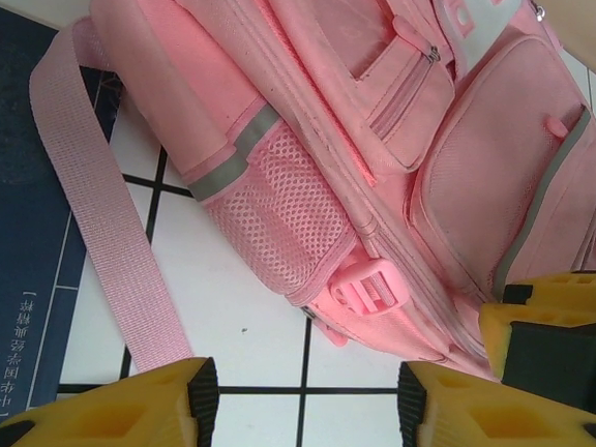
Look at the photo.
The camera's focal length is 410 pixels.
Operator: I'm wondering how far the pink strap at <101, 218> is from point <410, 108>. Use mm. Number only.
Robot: 168
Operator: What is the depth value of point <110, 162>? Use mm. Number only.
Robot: 194
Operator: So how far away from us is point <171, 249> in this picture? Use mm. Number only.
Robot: 211
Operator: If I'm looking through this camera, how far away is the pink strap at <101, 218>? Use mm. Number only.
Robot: 191
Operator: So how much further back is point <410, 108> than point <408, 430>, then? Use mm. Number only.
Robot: 137
